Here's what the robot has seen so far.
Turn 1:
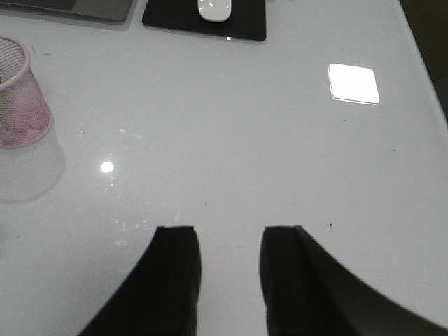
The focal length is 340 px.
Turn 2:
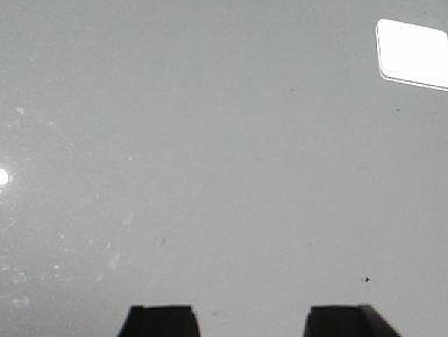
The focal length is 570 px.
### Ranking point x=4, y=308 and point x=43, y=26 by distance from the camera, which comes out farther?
I think point x=43, y=26.

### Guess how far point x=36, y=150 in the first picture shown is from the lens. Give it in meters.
Depth: 0.420 m.

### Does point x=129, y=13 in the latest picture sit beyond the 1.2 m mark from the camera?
no

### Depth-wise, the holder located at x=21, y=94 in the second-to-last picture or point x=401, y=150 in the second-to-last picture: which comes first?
The holder located at x=21, y=94 in the second-to-last picture is nearer.

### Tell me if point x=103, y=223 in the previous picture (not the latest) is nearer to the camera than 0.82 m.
yes

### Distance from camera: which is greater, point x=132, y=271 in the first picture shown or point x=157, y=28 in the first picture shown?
Point x=157, y=28 in the first picture shown is more distant.

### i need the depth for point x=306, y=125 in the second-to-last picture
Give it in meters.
0.491 m, roughly.

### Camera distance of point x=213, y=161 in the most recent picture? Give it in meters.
Roughly 0.445 m from the viewpoint.

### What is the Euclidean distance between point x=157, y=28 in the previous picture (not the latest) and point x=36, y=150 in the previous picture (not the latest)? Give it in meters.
My estimate is 0.280 m.

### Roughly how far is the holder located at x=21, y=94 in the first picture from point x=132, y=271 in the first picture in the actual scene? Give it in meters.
Estimated: 0.354 m.

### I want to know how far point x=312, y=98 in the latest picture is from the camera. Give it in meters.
Point x=312, y=98 in the latest picture sits about 0.499 m away.

